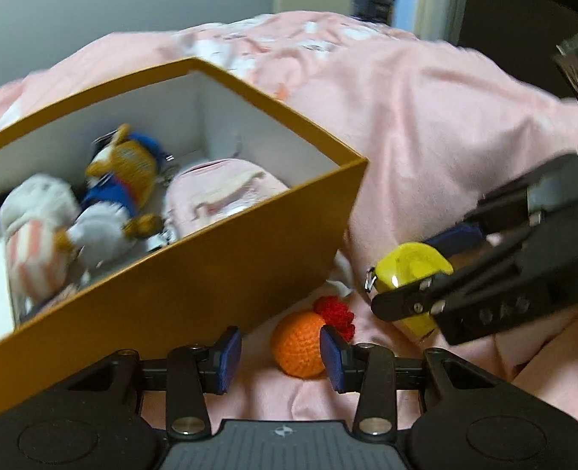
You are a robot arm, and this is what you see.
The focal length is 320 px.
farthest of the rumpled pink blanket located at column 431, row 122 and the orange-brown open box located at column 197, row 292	rumpled pink blanket
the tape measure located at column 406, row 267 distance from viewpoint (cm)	17.6
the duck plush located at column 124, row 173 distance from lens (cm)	22.3
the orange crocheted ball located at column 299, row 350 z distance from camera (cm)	17.6
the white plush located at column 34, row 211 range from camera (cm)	18.4
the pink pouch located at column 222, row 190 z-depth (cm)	21.5
